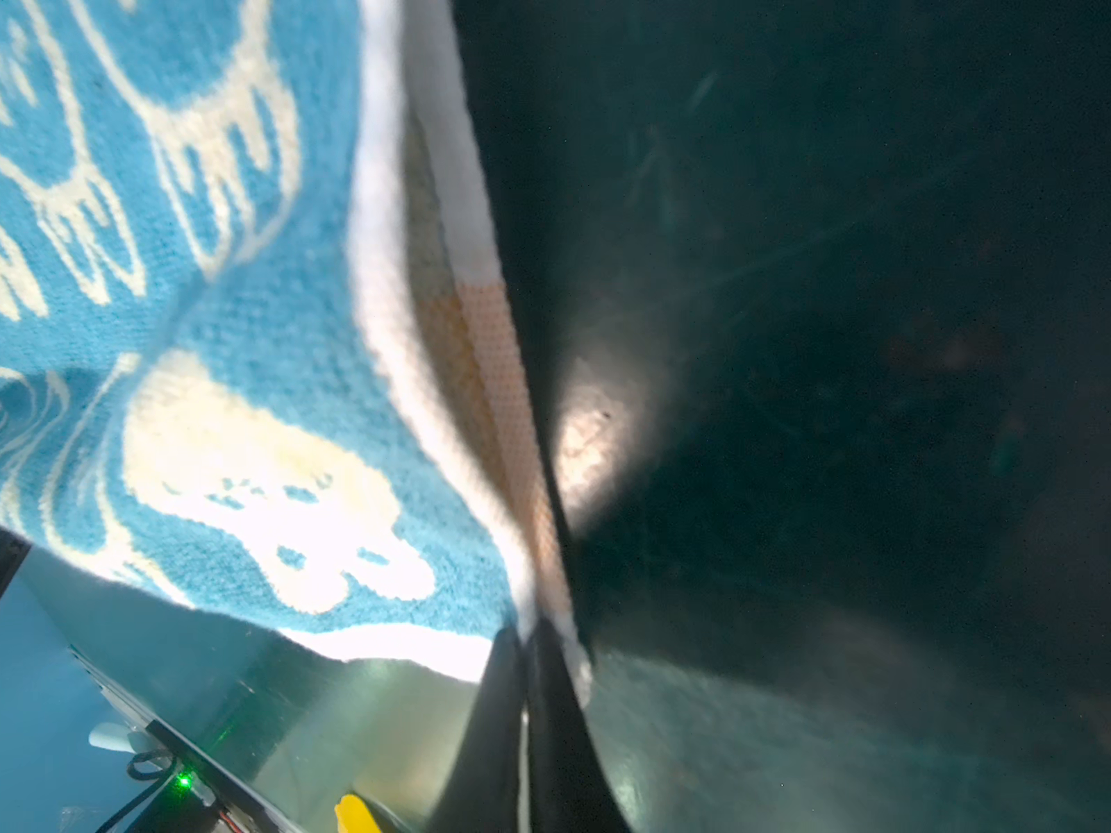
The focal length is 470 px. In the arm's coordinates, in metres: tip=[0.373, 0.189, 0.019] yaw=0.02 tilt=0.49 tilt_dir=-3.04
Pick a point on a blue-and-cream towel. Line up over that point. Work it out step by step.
Blue-and-cream towel: pixel (171, 200)
Where the gripper would land: (526, 624)
Gap right in the picture ≈ -0.069 m
Gap up in the picture ≈ 0.077 m
Picture right, in the arm's axes = (cos(yaw), sin(yaw)) = (cos(0.02), sin(0.02)) = (1.000, 0.020)
Picture up, in the arm's axes = (-sin(yaw), cos(yaw)) = (-0.020, 1.000)
Move = gap right * picture right + gap up * picture up = -0.069 * (1.000, 0.020) + 0.077 * (-0.020, 1.000) = (-0.071, 0.076) m
New position = tip + move = (0.373, 0.189) + (-0.071, 0.076) = (0.302, 0.265) m
Distance to move = sqrt((-0.071)^2 + 0.076^2) = 0.104 m
Lined up before moving (within 0.02 m)? 0.104 >= 0.02, so no
